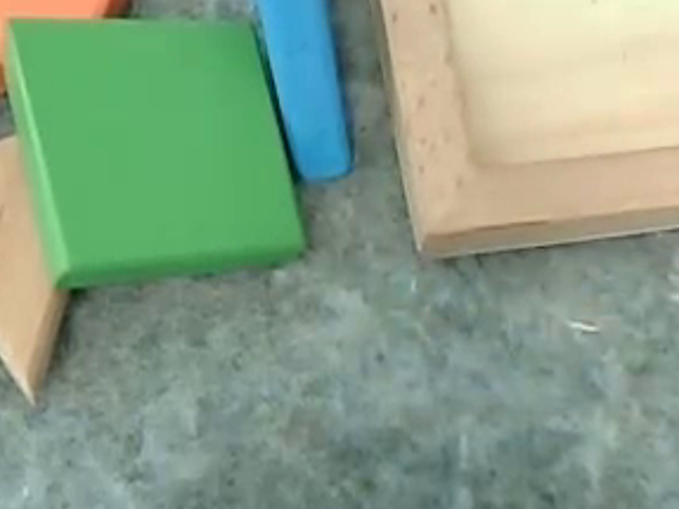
Is the claim 'the green square is not on the right side of the photo' correct?
Answer:
yes
Before grasping, the arm should get the green square into the image centre. Should the camera yaw left or right?
Answer:
left
